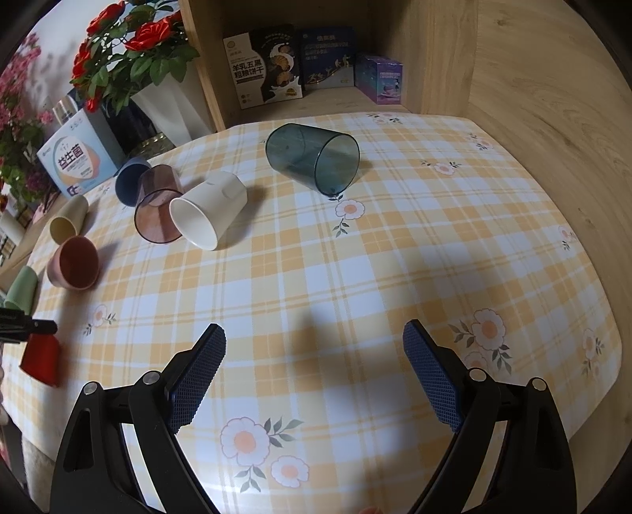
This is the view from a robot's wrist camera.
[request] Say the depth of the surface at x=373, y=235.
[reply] 22.9 centimeters
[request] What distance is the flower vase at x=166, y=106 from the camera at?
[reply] 34.2 centimeters
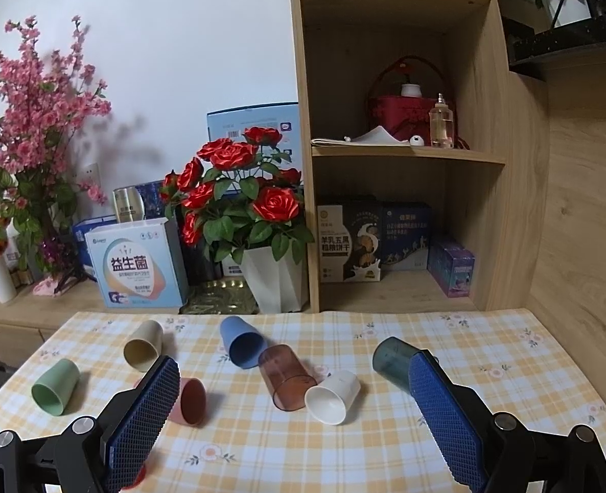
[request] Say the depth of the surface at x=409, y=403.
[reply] 42.3 centimeters
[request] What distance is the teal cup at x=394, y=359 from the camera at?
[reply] 45.3 centimeters
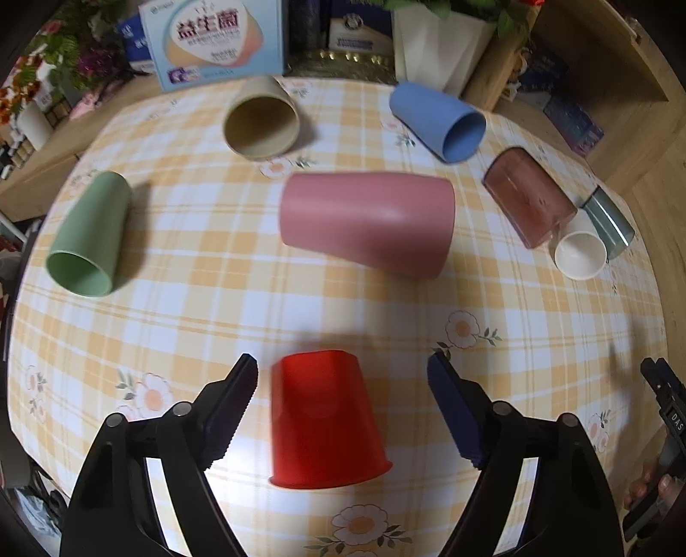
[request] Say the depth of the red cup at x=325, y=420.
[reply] 10.6 centimeters
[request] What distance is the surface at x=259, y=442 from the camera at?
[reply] 14.6 centimeters
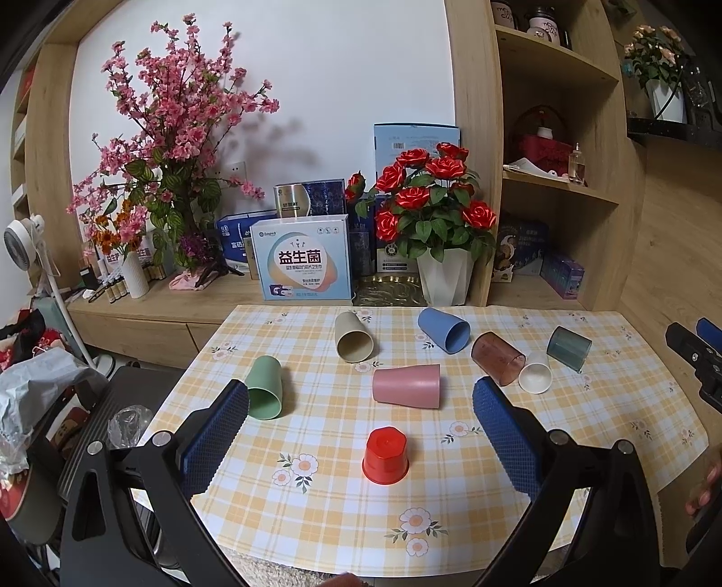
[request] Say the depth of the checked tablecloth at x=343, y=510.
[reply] 28.2 centimeters
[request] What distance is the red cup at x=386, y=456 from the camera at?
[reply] 29.1 centimeters
